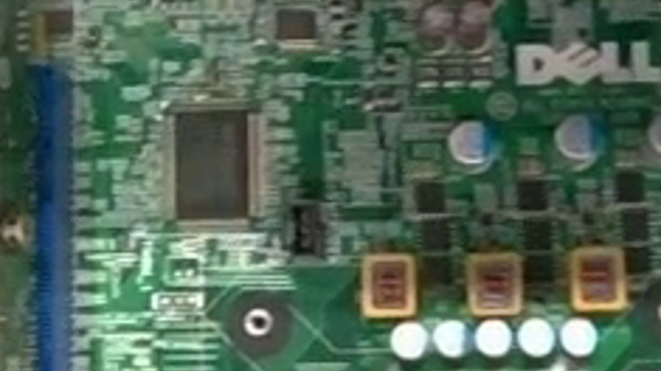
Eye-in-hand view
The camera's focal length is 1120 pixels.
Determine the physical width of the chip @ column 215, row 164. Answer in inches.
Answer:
0.6 inches
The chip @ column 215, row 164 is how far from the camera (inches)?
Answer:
8.0 inches
